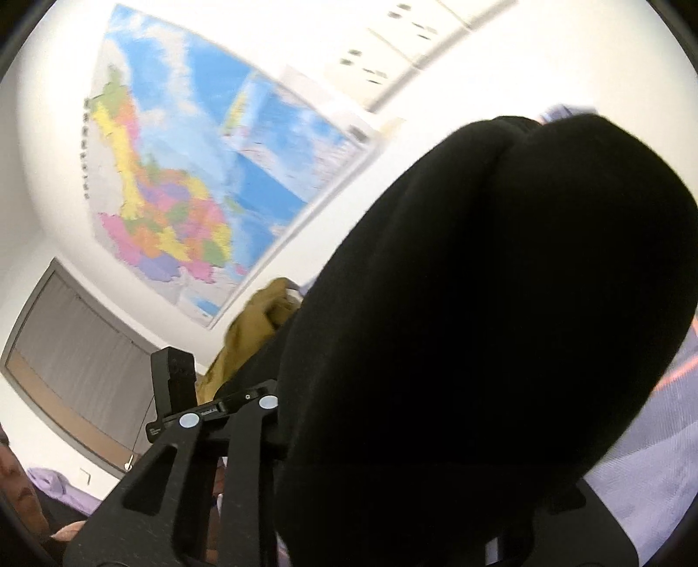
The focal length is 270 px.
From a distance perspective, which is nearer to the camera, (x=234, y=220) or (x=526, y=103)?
(x=526, y=103)

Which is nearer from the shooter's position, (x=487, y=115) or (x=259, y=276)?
(x=487, y=115)

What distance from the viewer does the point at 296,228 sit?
1.496ft

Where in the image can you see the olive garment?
(258, 331)

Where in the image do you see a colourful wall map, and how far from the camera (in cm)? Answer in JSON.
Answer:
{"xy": [183, 187], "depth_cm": 41.6}

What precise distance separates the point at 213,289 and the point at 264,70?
57.0 cm

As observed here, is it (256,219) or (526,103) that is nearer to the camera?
(526,103)

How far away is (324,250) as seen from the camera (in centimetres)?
47.6

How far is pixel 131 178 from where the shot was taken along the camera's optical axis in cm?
40.2

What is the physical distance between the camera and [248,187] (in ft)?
1.326

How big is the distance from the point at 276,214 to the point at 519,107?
1.310 feet

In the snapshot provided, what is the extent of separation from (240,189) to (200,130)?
127 millimetres

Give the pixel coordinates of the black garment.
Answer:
(501, 327)

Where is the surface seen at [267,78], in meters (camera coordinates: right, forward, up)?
(-0.101, 0.257, 0.263)

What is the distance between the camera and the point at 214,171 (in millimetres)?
383

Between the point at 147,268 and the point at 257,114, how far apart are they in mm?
645

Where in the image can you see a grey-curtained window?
(73, 344)

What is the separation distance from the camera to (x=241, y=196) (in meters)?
0.422

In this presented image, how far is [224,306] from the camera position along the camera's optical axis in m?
0.726

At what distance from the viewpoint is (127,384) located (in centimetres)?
112.5

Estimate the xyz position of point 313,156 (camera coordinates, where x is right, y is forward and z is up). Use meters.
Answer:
(-0.047, 0.346, 0.181)
